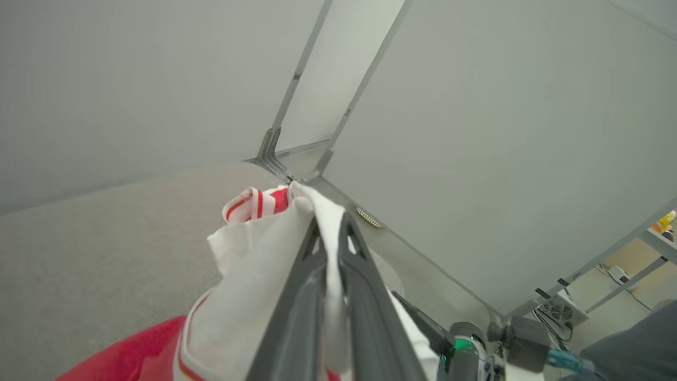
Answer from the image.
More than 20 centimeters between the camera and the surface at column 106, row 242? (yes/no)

Yes

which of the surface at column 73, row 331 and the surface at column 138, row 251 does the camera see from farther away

surface at column 138, row 251

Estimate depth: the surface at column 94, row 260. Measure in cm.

28.6

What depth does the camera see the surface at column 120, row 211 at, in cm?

36.0

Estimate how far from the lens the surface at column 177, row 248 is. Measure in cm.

35.4

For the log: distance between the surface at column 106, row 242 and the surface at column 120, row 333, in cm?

12.9

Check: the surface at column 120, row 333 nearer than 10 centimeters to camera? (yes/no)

No

